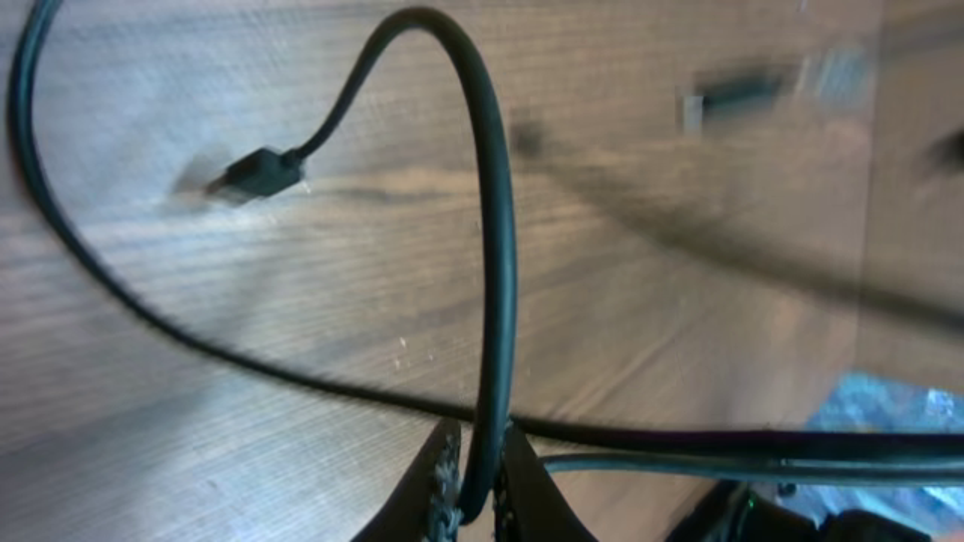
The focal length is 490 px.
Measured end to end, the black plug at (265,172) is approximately 4 cm.
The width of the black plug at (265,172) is 2 cm.
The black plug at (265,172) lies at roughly 17 cm from the camera.
